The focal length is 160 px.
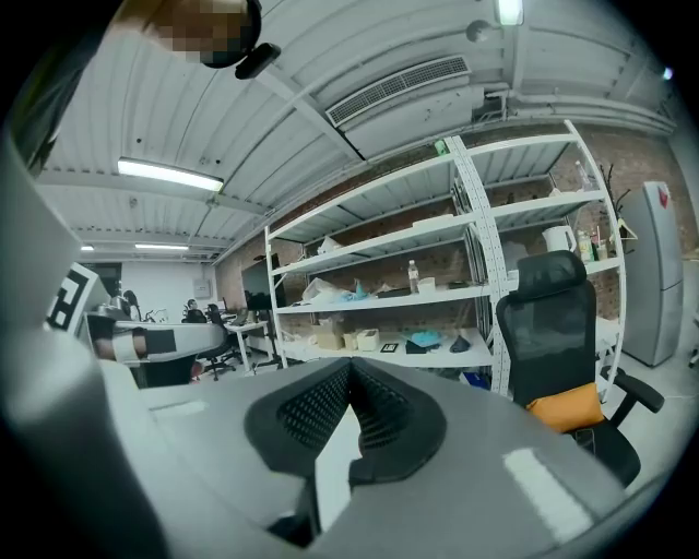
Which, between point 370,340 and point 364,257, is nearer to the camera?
point 370,340

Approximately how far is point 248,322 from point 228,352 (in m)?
0.929

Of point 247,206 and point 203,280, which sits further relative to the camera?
point 203,280

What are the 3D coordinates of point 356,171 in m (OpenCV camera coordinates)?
(0.054, -1.191, 1.703)

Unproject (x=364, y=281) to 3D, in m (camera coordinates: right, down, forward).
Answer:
(0.134, 0.060, 1.774)

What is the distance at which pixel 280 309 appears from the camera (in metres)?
1.583

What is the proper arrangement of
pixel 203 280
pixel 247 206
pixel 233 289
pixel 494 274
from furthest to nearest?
pixel 203 280, pixel 233 289, pixel 247 206, pixel 494 274

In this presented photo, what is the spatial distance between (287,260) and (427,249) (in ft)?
6.405

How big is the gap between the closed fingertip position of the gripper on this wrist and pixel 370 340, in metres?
1.156

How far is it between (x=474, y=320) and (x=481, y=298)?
0.219 meters

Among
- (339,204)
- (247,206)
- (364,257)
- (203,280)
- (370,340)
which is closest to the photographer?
(370,340)

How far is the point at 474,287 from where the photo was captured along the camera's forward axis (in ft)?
2.491

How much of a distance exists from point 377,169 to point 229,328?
311.2cm

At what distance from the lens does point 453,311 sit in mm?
1312

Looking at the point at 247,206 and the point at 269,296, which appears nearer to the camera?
the point at 269,296

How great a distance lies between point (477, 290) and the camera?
0.748m

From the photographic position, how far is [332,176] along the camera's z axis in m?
1.778

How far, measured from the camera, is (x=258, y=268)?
2140 millimetres

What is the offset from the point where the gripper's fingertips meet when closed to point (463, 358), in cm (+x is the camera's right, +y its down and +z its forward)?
(65.7, 43.1, 68.2)

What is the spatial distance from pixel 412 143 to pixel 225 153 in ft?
6.557

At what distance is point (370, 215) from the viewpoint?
5.258 feet

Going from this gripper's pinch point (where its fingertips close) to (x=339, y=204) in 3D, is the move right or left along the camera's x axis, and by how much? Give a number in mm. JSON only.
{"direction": "left", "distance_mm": 98}

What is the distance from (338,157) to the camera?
5.969 ft

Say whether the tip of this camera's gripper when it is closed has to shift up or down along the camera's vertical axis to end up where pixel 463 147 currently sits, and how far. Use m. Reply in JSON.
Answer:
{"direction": "up", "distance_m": 0.815}

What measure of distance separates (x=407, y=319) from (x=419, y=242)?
0.739 meters

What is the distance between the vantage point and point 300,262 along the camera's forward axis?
55.57 inches

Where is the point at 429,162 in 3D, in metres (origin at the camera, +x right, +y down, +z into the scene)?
(0.472, -0.689, 0.826)
